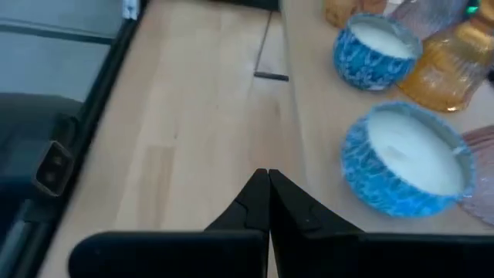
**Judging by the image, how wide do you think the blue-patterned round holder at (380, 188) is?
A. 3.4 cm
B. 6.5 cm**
B.

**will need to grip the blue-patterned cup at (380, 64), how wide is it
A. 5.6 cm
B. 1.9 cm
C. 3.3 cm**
A.

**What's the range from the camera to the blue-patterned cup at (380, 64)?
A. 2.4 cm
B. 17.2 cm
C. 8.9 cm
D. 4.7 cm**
B.

